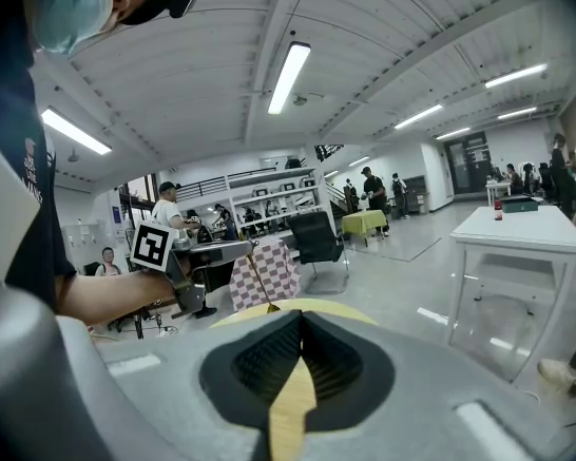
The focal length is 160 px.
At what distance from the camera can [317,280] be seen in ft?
7.352

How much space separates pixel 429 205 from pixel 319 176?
382.2 cm

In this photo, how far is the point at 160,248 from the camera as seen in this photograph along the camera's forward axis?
200 mm

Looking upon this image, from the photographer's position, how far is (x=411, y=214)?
14.726 feet

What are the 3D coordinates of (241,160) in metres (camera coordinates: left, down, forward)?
(1.590, -2.331, 5.045)

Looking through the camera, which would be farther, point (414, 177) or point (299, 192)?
point (414, 177)

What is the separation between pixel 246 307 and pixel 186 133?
318.4 centimetres

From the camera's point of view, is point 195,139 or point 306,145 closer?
point 195,139

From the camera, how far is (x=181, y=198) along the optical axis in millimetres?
4910

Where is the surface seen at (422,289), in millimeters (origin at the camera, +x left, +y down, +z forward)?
(-1378, 613, 1274)

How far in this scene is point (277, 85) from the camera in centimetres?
155.0

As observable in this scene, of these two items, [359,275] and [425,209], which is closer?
[359,275]

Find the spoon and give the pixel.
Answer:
(272, 307)

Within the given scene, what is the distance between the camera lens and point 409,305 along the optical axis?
1.159 metres

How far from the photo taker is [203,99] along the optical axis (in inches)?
70.28

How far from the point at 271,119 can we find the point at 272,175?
117.4 cm

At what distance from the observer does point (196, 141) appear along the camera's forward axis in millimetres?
2922

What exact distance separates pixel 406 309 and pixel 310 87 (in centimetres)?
327.8
